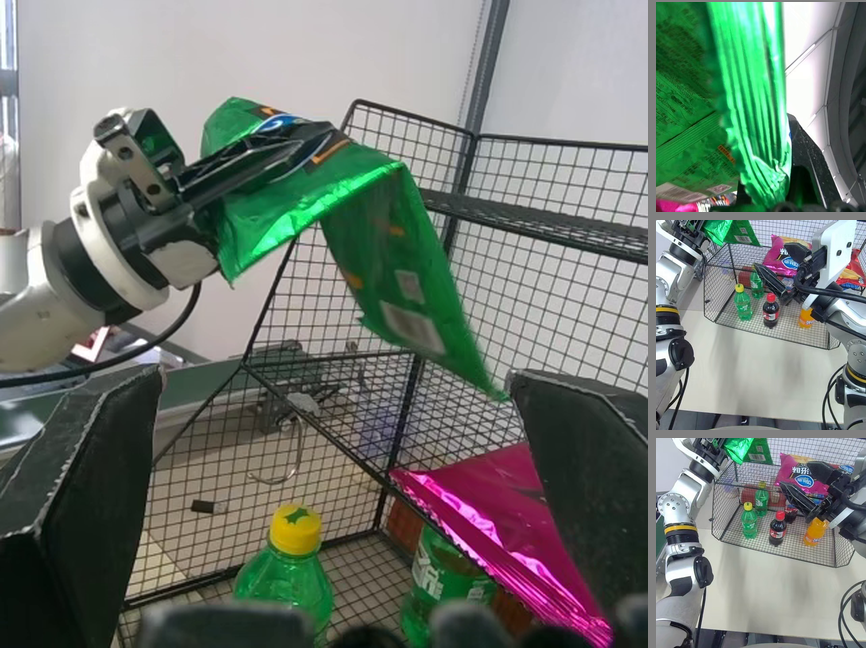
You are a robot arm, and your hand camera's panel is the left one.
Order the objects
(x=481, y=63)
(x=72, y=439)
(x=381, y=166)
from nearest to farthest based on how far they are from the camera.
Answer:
1. (x=72, y=439)
2. (x=381, y=166)
3. (x=481, y=63)

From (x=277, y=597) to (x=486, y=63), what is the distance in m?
0.726

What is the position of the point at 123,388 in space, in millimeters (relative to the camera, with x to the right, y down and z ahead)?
(-31, 10, 81)

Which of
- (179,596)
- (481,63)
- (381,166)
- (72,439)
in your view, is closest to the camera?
(72,439)

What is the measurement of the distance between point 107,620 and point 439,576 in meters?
0.374

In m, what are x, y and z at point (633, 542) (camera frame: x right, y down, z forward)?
(0.040, 0.028, 0.070)

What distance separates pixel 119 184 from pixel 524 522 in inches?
8.27

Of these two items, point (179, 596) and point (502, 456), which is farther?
point (179, 596)

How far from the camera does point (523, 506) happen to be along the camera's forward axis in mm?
217

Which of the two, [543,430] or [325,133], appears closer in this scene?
[543,430]

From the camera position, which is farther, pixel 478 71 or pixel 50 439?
pixel 478 71

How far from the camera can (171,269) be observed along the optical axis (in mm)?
223

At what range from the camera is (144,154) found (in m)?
0.195

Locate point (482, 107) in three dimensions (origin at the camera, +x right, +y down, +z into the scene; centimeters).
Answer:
(22.5, -30.7, 75.8)

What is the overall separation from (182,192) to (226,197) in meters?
0.017

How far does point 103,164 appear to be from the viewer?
0.699ft

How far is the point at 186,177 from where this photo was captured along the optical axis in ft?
0.697

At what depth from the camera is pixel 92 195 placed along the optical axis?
0.699ft

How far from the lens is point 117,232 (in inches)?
8.45

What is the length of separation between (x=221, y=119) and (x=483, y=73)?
2.009ft

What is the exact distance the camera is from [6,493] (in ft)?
0.199

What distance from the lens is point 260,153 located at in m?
0.207

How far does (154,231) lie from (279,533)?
19.6cm
